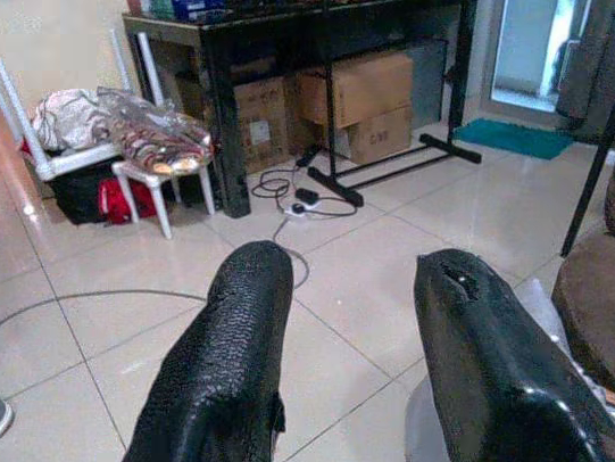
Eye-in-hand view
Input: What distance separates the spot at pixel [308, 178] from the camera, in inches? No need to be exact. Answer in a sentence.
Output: From the lens, the spot at pixel [308, 178] is about 78 inches away.
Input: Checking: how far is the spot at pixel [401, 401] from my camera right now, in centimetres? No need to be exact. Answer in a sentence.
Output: Looking through the camera, the spot at pixel [401, 401] is about 102 centimetres away.
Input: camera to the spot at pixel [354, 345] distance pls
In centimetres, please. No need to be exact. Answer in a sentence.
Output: The camera sees the spot at pixel [354, 345] at a depth of 117 centimetres.
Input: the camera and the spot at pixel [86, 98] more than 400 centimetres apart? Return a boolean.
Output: false
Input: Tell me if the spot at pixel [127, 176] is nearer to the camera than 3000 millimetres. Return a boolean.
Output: true
